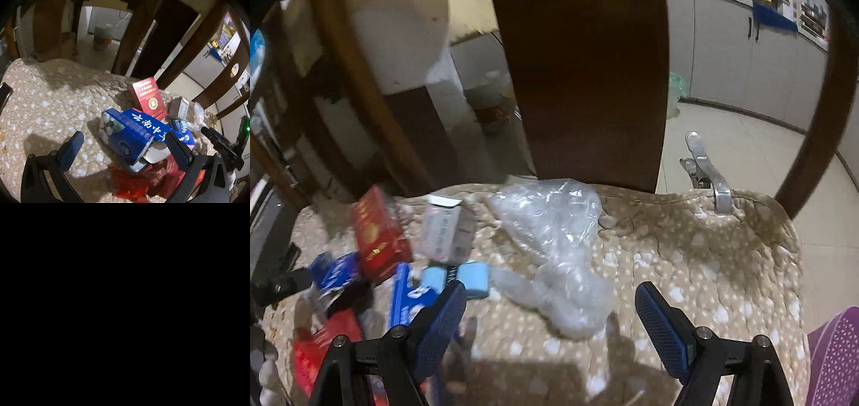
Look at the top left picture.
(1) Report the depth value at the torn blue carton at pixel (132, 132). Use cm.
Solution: 10.2cm.
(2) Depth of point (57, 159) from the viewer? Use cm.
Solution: 5.3cm.
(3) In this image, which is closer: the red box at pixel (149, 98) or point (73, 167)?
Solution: Point (73, 167).
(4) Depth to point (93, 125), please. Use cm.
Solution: 15.9cm.
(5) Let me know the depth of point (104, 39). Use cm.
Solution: 86.8cm.
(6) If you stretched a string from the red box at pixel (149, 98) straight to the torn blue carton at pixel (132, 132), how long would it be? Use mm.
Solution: 91mm.
